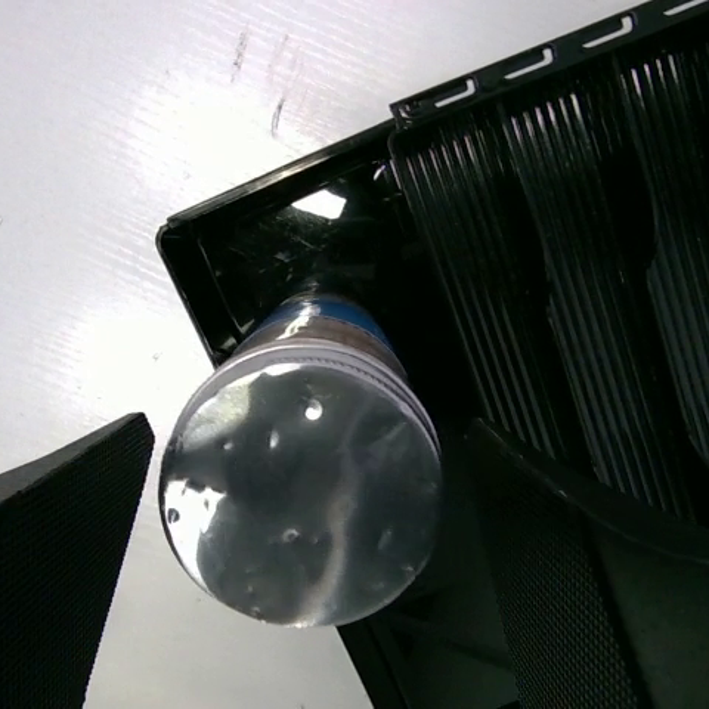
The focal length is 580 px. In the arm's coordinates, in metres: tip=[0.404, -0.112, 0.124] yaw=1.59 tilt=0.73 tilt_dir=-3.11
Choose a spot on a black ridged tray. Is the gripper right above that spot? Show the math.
Black ridged tray: pixel (627, 222)
Spot straight below the gripper: (305, 426)
Offset right in the image ≈ 0.125 m
Offset up in the image ≈ 0.060 m
Image right, in the arm's axes = (cos(yaw), sin(yaw)) = (cos(1.59), sin(1.59)) = (-0.019, 1.000)
Image up, in the arm's axes = (-sin(yaw), cos(yaw)) = (-1.000, -0.019)
Move = offset right × image right + offset up × image up = 0.125 × (-0.019, 1.000) + 0.060 × (-1.000, -0.019) = (-0.062, 0.124) m
New position = tip + move = (0.404, -0.112) + (-0.062, 0.124) = (0.342, 0.012) m
Distance to move = √((-0.062)² + 0.124²) = 0.139 m
Lined up (within 0.02 m)? 0.139 ≥ 0.02, so no
